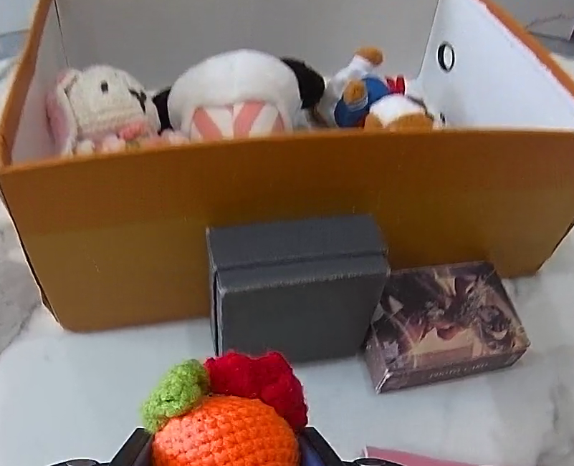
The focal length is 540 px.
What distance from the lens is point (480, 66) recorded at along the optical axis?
0.355 meters

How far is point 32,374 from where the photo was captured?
24.1cm

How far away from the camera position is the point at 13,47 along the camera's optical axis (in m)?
1.215

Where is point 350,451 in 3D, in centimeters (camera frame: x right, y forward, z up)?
(3.1, 23.3, -10.0)

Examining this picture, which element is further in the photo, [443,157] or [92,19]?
[92,19]

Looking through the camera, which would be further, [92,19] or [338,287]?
[92,19]

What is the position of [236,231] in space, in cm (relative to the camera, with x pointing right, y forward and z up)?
(-2.0, 21.8, 0.1)

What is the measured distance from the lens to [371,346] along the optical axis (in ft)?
0.832

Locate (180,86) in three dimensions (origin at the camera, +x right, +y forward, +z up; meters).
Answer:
(-0.064, 0.318, 0.092)

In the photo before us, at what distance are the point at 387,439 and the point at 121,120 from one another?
20.7 cm

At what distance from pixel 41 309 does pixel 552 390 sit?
288 mm

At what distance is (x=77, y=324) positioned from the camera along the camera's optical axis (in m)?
0.252

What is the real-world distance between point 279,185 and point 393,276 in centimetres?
9.4

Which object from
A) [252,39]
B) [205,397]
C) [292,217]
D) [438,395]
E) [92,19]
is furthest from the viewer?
[252,39]

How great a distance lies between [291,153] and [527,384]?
184 millimetres

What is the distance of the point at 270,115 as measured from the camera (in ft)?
0.969

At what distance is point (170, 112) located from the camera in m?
0.322

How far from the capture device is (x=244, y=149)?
0.194 m

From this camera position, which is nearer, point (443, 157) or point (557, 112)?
point (443, 157)

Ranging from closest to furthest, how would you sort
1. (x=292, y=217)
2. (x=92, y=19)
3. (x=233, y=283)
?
(x=233, y=283) < (x=292, y=217) < (x=92, y=19)

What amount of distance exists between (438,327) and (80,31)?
0.300 meters

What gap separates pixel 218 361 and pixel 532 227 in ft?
0.691

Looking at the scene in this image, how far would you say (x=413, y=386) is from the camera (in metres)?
0.259
